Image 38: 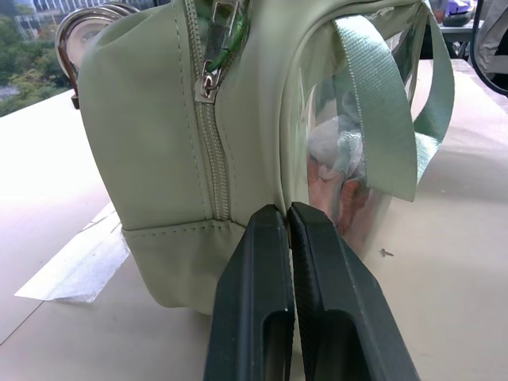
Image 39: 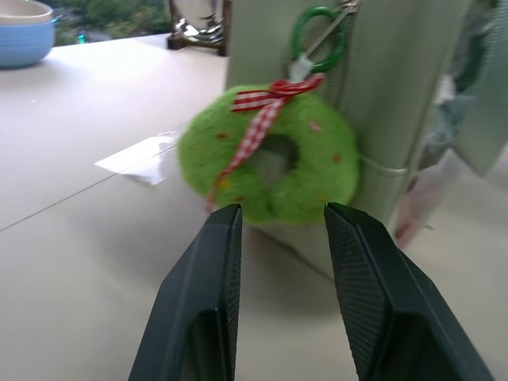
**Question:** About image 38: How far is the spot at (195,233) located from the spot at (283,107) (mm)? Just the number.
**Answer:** 67

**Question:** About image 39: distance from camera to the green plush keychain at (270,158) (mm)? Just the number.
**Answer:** 129

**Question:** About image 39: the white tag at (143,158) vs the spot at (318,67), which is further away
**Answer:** white tag at (143,158)

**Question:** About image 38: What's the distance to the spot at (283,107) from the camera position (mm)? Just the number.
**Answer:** 95

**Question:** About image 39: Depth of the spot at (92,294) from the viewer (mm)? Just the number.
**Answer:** 141

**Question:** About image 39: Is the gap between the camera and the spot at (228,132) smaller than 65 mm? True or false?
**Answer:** false

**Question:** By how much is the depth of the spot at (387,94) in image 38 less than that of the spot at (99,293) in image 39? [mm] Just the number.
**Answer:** 32

